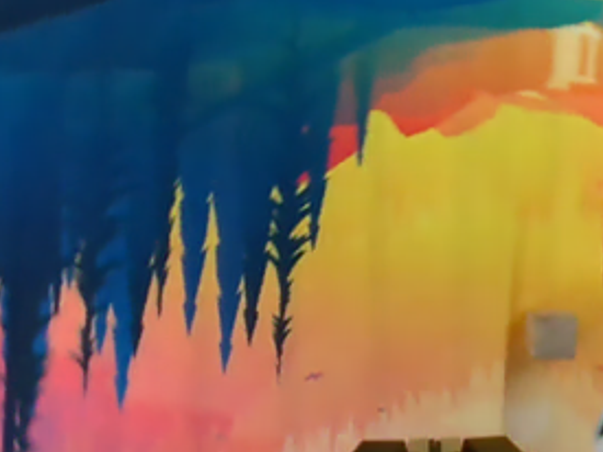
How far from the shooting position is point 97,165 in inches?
18.27

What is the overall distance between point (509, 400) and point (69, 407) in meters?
0.200

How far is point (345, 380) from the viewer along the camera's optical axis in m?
0.459

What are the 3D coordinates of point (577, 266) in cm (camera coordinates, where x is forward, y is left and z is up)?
(44.9, -12.8, -1.9)

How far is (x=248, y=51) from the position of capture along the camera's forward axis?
0.457m

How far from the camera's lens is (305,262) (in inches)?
18.06

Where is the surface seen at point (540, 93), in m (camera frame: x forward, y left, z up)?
(0.447, -0.110, 0.061)

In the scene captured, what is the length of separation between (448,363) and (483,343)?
0.061 feet

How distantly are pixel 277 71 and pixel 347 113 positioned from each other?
0.037 meters

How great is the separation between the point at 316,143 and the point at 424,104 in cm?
5.3

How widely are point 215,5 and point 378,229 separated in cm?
12.5

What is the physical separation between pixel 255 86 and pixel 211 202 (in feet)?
0.185

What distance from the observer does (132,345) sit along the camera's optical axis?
1.529 ft

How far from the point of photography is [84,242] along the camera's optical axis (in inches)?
18.34

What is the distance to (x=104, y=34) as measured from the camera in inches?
18.16

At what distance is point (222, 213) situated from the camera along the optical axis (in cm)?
46.1

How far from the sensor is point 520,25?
0.446 meters

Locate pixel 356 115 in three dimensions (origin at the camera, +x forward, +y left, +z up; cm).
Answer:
(45.4, -2.5, 5.1)
